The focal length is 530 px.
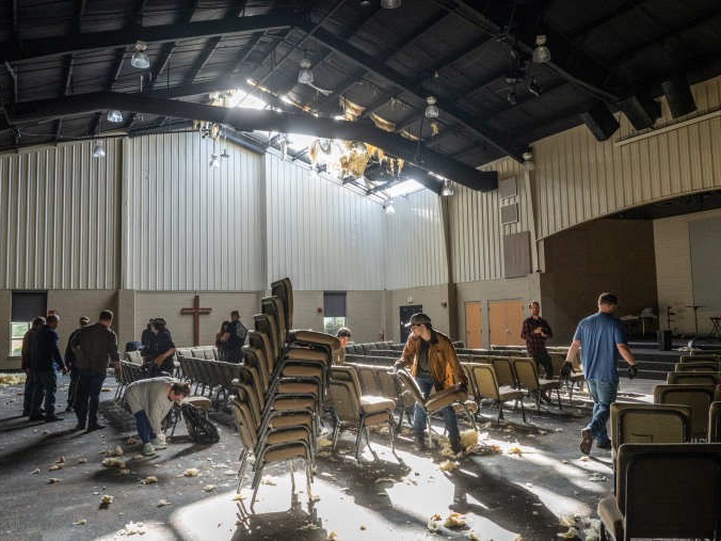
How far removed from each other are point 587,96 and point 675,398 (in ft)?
32.1

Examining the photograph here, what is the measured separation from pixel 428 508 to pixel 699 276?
55.0ft

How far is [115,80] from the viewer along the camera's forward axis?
12.6 m

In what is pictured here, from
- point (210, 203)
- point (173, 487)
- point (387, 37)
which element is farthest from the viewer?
point (210, 203)

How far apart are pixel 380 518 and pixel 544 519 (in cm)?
118

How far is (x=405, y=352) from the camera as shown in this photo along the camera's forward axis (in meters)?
6.09

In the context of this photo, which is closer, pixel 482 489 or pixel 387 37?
pixel 482 489

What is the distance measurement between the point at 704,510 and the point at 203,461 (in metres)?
4.80

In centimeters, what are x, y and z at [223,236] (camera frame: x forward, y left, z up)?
(1988, 517, 129)

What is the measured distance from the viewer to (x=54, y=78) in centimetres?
1157

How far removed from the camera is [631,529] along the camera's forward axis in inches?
96.4

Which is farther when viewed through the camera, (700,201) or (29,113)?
(700,201)

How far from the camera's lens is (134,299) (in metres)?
18.1

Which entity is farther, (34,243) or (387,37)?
(34,243)

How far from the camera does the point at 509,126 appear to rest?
14.4 m

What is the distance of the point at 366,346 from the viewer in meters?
15.7

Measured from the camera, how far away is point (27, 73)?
10.9 metres

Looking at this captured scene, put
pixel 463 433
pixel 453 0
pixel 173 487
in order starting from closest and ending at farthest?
pixel 173 487
pixel 463 433
pixel 453 0

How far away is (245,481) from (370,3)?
9.35 m

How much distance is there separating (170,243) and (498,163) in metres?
11.7

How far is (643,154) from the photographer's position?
38.4 ft

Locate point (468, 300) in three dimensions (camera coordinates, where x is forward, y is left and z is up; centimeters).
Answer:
(1805, -373, -103)

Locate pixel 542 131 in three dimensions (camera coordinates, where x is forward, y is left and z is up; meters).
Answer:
(14.33, -4.98, 3.80)
